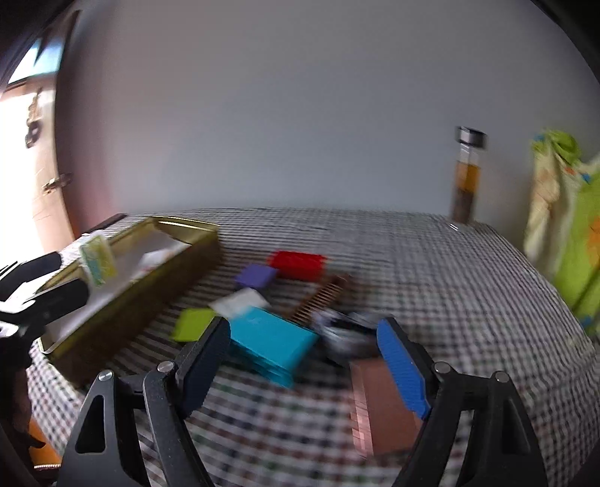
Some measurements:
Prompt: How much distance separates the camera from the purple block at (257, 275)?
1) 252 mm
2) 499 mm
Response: 1

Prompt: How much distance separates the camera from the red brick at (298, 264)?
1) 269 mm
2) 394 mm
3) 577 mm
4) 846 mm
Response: 1

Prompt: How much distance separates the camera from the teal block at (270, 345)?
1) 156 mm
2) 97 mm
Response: 1

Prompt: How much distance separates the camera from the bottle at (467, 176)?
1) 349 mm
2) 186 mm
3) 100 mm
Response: 1

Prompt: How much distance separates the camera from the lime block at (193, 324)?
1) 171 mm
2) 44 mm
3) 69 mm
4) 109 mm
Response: 1

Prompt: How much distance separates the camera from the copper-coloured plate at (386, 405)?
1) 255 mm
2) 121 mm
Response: 2

